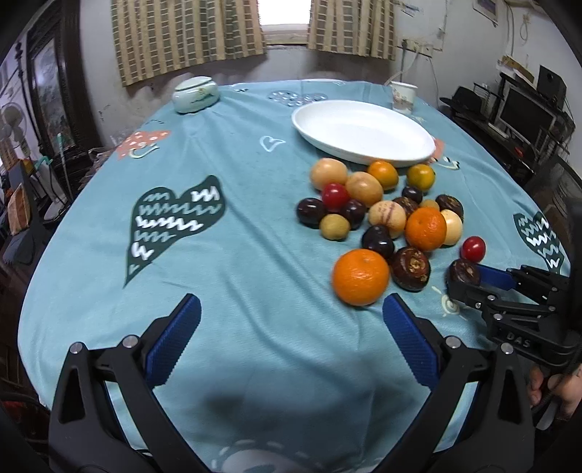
- Tell me how far into the scene the spot at pixel x=461, y=109 sits, measured from the camera. Use millimeters. No need to be exact. Number only.
= 845
- I'd like the distance from the camera to the spot at pixel x=387, y=348. Use millimeters. No need to be exact. Number only.
= 145
- Depth estimate for the spot at pixel x=166, y=95, please. Use millimeters. No need to be exact. Number only.
= 1006
- How far does the spot at pixel x=228, y=132 lie from the point of view of this shot, in millimeters? No need to be exact. Number only.
= 391
- Camera distance of the spot at pixel x=219, y=124, in millimeters? No need to be exact. Number only.
= 419
- Find which of the spot at pixel x=390, y=203 and the spot at pixel x=293, y=382 lies farther from the camera.
= spot at pixel x=390, y=203
- What distance separates the spot at pixel x=461, y=109 from the spot at pixel x=293, y=382, in millimeters? No need to be exact. Number only.
= 1436
